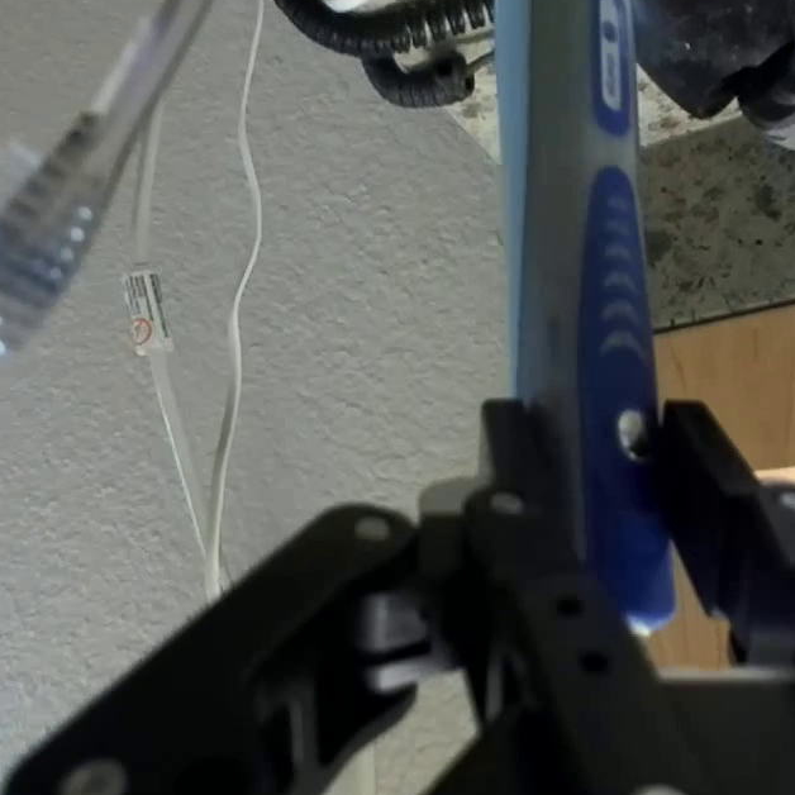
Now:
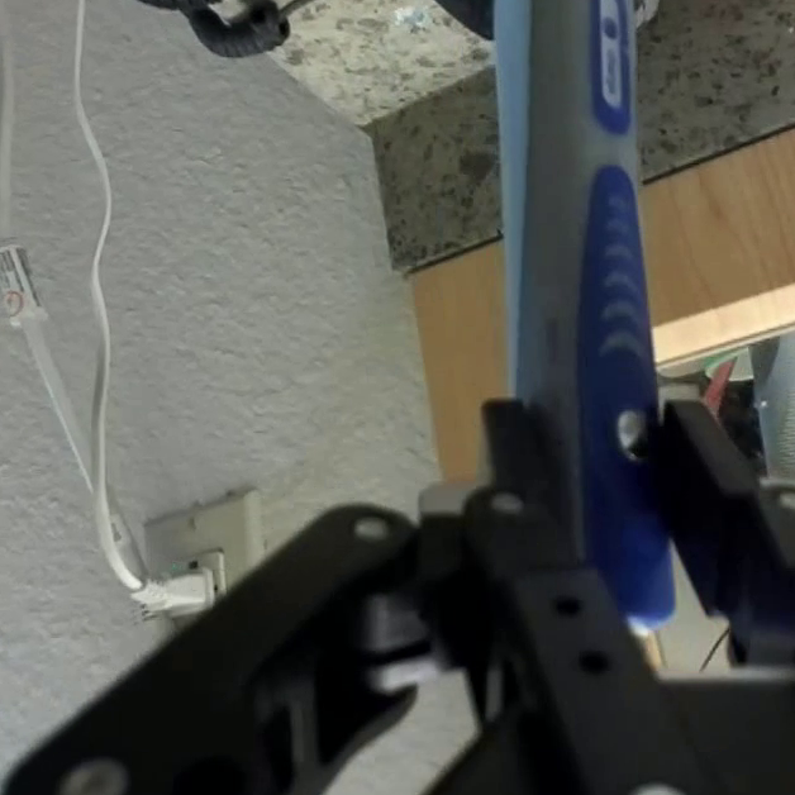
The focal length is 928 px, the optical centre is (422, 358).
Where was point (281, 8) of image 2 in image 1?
[470, 62]
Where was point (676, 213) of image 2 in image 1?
out of view
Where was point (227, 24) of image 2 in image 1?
[404, 72]
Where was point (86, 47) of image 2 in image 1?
[237, 66]
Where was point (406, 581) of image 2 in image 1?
on the gripper
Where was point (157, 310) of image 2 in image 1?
[283, 350]
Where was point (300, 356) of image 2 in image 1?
[432, 422]
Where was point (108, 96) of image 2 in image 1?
[254, 119]
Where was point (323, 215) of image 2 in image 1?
[471, 273]
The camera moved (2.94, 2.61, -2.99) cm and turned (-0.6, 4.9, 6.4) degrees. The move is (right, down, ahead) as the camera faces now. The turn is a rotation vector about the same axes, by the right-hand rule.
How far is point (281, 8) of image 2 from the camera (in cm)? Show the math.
Same point in image 1: (470, 62)
Lens distortion: small
Without the rotation = (470, 62) rotated by (0.6, -4.9, -6.4) degrees = (357, 52)
Parallax in x = 357 - 281 = 76 px
Pixels from centre = 357 - 422 = -65 px
Depth = (focal length · move right - pixels from centre · move ahead) / parallax = (928 · 2.94 - (-65) · (-2.99)) / 76 = (2728.32 - 194.35) / 76 = 2533.97 / 76 = 33.3 cm
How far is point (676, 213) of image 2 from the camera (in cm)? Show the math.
Same point in image 1: out of view, so can't triangulate
Depth by eye ≈ 34.7 cm
